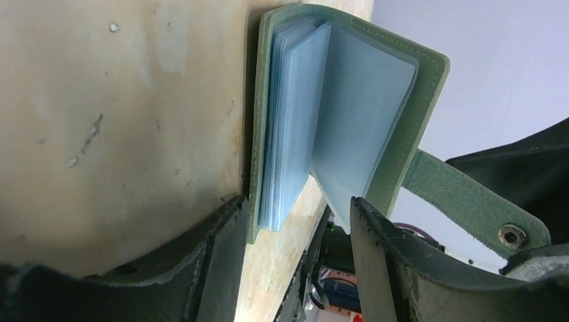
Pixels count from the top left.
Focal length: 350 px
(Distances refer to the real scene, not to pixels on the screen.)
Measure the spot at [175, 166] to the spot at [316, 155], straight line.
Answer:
Around 4.4 inches
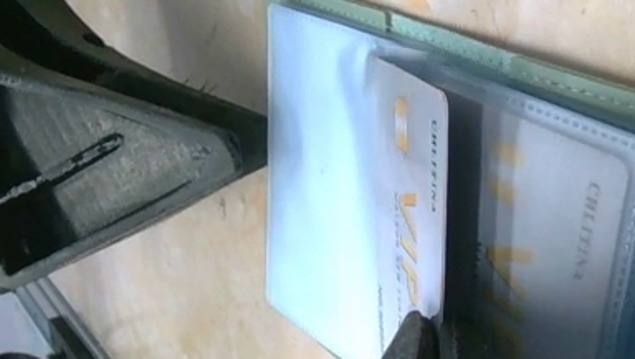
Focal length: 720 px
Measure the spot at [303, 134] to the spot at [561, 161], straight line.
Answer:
Around 3.7 inches
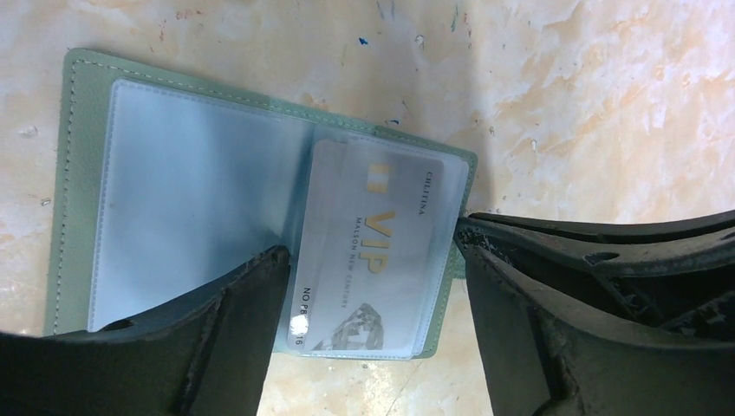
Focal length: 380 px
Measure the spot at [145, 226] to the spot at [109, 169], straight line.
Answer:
Around 0.9 inches
